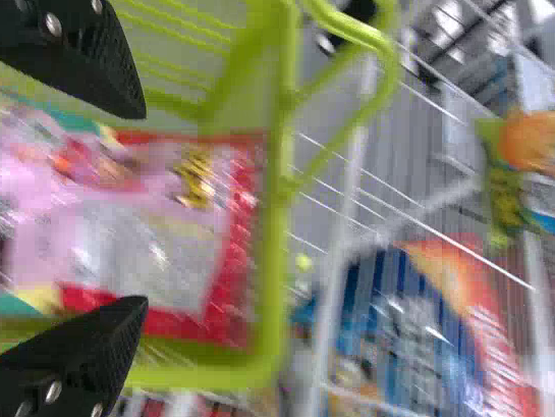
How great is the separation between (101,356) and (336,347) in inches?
11.90

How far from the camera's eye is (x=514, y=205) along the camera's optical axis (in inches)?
15.32

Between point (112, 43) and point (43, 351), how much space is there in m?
0.104

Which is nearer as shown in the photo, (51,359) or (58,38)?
(58,38)

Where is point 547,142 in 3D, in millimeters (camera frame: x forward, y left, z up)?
(385, -270, 67)

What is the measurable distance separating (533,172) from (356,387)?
27.6cm

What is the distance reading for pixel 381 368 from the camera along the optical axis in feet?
1.249

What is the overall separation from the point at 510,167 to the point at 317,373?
0.295 metres

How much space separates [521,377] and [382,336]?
0.433 feet

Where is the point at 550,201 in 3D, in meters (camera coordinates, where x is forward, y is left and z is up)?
(0.366, -0.260, 0.007)

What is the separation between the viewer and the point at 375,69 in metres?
0.441

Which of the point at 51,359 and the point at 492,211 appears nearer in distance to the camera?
the point at 51,359

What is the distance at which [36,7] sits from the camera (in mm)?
96

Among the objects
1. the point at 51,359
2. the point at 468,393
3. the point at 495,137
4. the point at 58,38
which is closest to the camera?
the point at 58,38

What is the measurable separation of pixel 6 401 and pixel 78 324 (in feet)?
0.169

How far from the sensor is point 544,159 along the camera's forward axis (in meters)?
0.381

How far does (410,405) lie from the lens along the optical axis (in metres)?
0.356

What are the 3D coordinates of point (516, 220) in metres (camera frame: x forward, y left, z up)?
(0.383, -0.237, -0.012)

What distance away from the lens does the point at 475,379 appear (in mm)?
346

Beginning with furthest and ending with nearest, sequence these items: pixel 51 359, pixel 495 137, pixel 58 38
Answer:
pixel 495 137 → pixel 51 359 → pixel 58 38

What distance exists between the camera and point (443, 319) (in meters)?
0.367

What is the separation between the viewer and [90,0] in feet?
0.378
